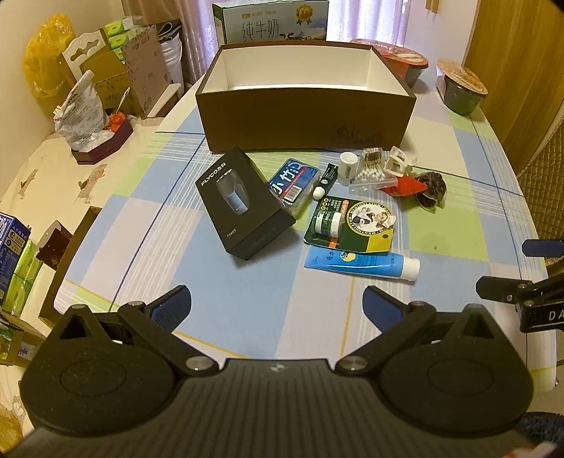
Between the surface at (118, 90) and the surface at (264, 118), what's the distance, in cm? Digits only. 101.6
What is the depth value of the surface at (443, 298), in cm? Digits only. 27.8
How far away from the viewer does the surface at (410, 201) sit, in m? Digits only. 0.367
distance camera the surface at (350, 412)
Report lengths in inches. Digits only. 1.7
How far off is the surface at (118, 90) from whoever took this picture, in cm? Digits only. 93.9
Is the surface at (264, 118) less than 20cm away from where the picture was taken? no
